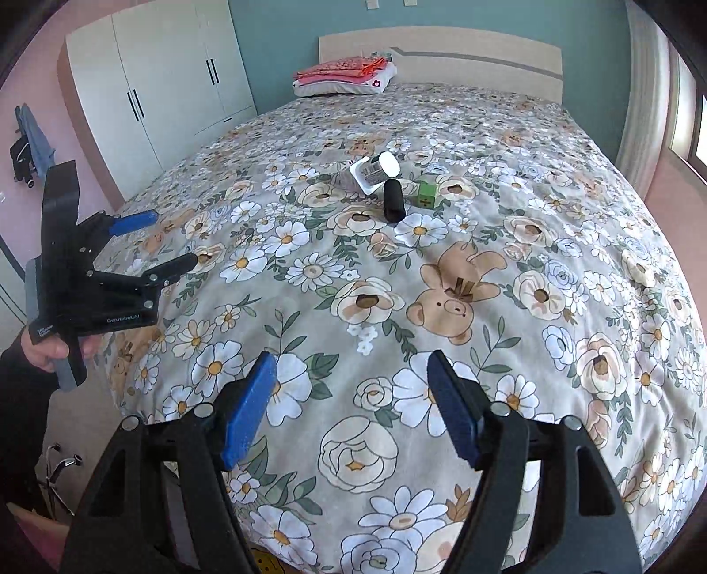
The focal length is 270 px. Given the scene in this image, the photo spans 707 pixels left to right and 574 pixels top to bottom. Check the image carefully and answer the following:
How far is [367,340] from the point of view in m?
0.268

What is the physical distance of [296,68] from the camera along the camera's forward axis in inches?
68.03

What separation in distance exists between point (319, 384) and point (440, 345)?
12.1 centimetres

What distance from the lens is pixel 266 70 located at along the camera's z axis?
1813 millimetres

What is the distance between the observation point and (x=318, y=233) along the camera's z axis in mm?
414

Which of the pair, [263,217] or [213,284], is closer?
[213,284]

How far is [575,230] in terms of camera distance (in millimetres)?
337

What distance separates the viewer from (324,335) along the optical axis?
0.279 meters

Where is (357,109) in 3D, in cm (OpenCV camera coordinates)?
(3.0, -81.1, 103.1)

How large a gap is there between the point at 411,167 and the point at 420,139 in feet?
0.654

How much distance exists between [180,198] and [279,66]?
2047 mm

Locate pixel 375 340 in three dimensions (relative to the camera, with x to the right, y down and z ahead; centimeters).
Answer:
(2.5, 5.0, 26.7)

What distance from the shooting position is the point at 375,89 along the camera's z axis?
4.183ft

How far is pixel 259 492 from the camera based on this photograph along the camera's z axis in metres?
0.182

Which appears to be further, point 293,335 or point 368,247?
point 368,247

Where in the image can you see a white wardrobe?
(154, 88)

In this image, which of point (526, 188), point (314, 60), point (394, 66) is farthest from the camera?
point (314, 60)

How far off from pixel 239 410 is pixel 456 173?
55.3 cm
